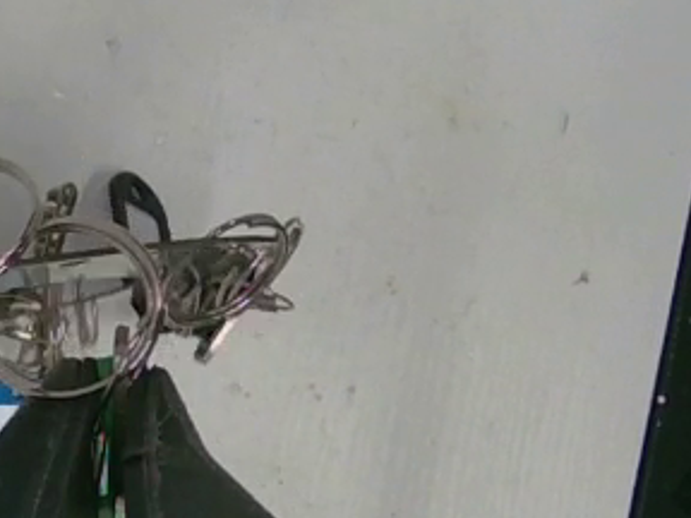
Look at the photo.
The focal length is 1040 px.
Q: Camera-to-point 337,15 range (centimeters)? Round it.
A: around 31 cm
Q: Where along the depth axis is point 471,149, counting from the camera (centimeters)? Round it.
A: around 33 cm
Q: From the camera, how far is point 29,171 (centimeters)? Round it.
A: around 27 cm
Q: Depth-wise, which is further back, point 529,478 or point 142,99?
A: point 529,478
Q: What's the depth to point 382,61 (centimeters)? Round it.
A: around 32 cm
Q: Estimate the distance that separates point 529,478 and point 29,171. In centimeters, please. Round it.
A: around 19 cm
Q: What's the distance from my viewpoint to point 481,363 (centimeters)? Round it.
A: around 34 cm
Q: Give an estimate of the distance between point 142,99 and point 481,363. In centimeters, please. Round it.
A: around 13 cm
